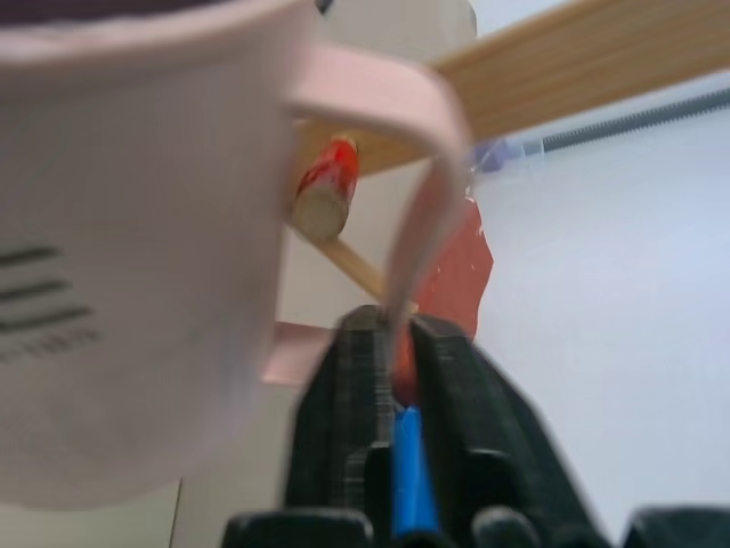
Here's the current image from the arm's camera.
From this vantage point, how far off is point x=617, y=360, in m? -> 0.630 m
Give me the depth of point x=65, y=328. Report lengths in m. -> 0.089 m
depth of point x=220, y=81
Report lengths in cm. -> 6.9 cm
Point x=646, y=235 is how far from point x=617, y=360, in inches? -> 7.7 in
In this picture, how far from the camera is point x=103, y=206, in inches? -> 2.9 in
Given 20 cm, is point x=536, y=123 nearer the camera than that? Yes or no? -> yes
